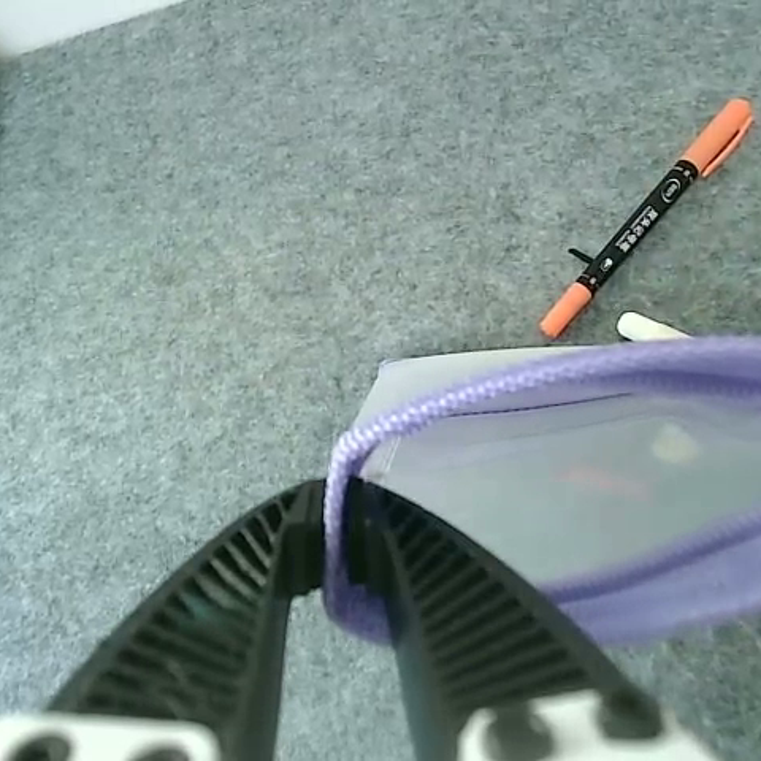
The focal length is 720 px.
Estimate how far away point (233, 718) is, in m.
0.079
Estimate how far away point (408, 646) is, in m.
0.095
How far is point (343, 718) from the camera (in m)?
0.269
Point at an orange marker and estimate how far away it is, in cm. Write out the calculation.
Location: (722, 135)
Edge pixels: (561, 295), (746, 100)
Apparent size = sqrt((746 - 561)**2 + (295 - 100)**2) = 269 px
Physical size ~ 10.2 cm
Depth = focal length * physical size / apparent size = 720 * 10.2 / 269 = 27.3 cm
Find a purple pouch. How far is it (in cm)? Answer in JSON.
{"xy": [673, 484], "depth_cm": 23.9}
